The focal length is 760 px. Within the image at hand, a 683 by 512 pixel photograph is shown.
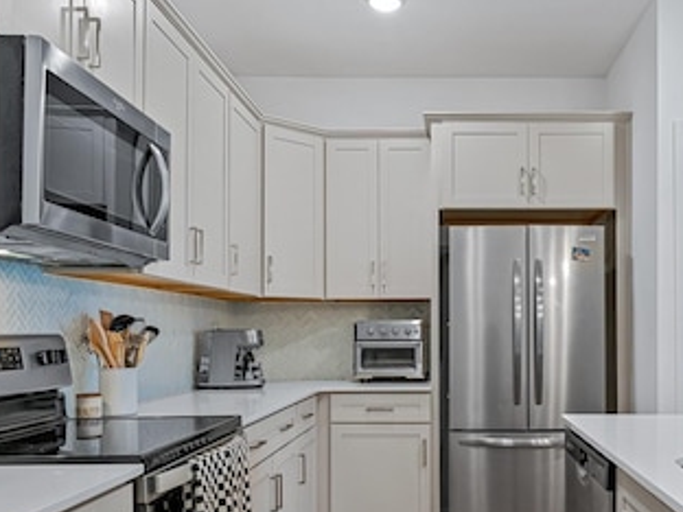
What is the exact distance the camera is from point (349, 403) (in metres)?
4.06

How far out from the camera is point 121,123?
2.32 metres

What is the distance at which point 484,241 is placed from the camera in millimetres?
3868

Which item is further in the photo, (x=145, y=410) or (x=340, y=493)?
(x=340, y=493)

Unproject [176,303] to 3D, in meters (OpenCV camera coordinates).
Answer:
(-0.77, 0.24, 3.81)

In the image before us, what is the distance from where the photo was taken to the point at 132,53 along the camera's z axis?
259 centimetres

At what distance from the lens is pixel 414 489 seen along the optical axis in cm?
398

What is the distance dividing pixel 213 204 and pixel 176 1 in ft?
3.35

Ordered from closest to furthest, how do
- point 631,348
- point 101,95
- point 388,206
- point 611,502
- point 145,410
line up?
point 611,502 → point 101,95 → point 145,410 → point 631,348 → point 388,206

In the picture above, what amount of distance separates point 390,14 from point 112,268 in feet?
6.22

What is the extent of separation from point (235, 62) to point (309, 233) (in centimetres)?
106

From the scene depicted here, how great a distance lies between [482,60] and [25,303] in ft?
9.20

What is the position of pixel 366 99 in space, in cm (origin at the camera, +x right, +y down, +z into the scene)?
(17, -92, 470)

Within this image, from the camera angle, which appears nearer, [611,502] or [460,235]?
[611,502]

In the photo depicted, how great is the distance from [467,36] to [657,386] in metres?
2.00

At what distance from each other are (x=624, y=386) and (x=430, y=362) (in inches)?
45.4

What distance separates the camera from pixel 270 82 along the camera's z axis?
4.80 meters

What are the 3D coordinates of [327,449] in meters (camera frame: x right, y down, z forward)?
(-0.07, 1.04, 4.05)

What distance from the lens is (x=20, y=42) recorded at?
1868 mm

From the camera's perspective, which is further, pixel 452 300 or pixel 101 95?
pixel 452 300

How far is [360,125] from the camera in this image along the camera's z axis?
469 cm

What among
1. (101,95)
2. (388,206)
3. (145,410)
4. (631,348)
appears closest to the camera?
(101,95)

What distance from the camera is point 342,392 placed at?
406cm
